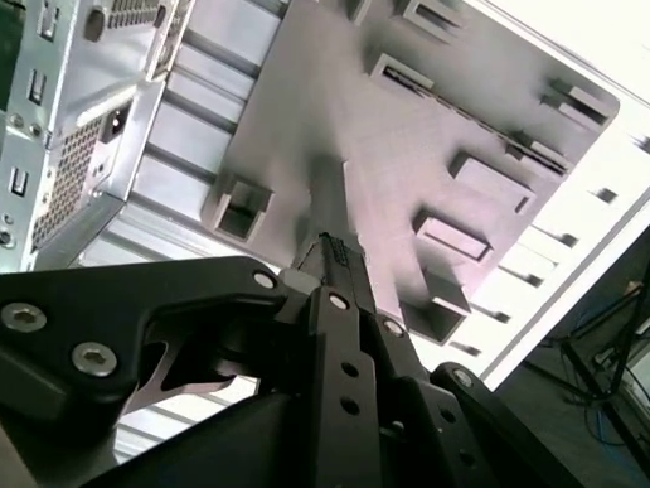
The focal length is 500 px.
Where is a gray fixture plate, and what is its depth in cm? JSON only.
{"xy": [316, 104], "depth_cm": 32.5}
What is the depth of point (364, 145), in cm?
33.7
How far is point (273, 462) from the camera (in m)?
0.075
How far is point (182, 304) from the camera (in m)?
0.095
